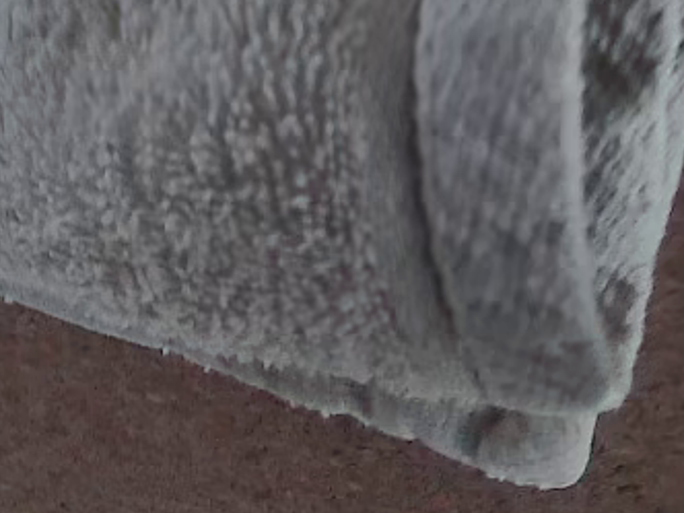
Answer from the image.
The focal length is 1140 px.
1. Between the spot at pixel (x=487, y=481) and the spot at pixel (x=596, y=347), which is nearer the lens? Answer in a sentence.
Comparing the spot at pixel (x=596, y=347) with the spot at pixel (x=487, y=481), the nearer to the camera is the spot at pixel (x=596, y=347).
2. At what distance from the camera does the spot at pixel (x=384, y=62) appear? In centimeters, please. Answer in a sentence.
The camera sees the spot at pixel (x=384, y=62) at a depth of 9.6 centimeters.
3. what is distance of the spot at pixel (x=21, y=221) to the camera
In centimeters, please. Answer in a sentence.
The spot at pixel (x=21, y=221) sits 12.2 centimeters from the camera.
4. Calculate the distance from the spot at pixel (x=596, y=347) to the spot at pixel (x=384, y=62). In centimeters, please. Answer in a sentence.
The straight-line distance between the spot at pixel (x=596, y=347) and the spot at pixel (x=384, y=62) is 3.4 centimeters.
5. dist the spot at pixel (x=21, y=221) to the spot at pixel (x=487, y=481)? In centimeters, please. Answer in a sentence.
Going straight from the spot at pixel (x=21, y=221) to the spot at pixel (x=487, y=481) covers 7.0 centimeters.
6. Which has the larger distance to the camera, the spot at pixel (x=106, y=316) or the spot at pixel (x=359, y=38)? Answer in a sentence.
From the camera's viewpoint, the farther of the spot at pixel (x=106, y=316) and the spot at pixel (x=359, y=38) is the spot at pixel (x=106, y=316).
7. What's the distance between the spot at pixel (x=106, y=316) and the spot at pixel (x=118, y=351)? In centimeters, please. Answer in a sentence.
A string stretched from the spot at pixel (x=106, y=316) to the spot at pixel (x=118, y=351) would measure 4.1 centimeters.
